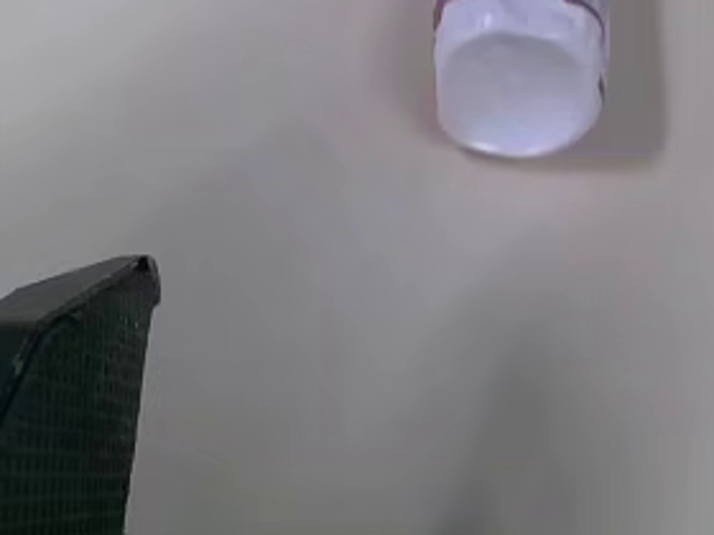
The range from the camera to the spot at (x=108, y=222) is 0.19 m.
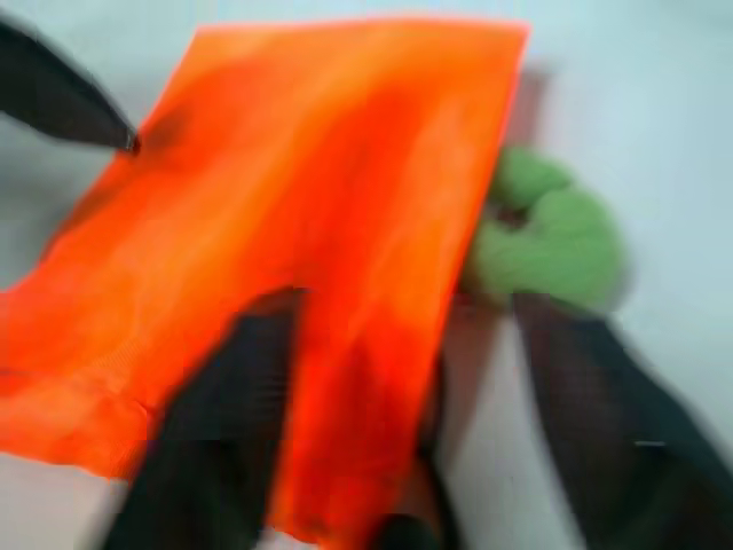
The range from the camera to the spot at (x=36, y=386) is 0.12 m.
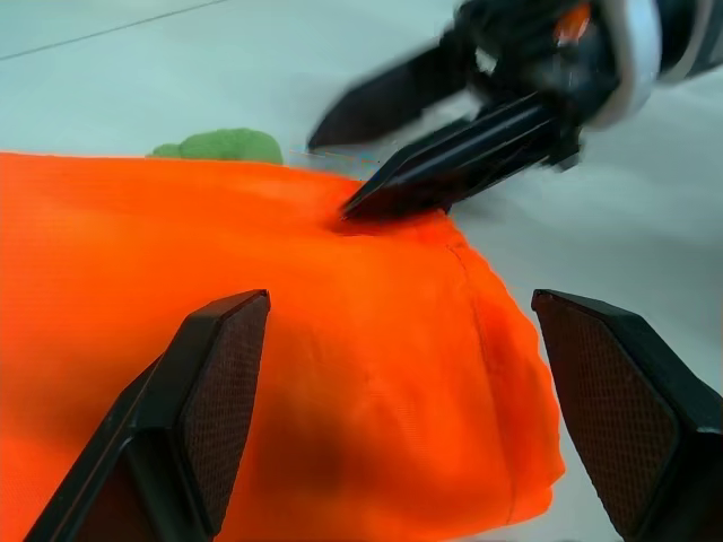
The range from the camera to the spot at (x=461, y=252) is 0.14 m.
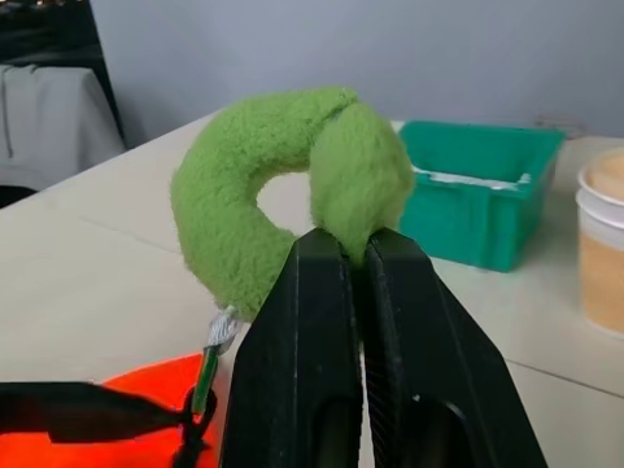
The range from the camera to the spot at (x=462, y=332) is 0.07 m.
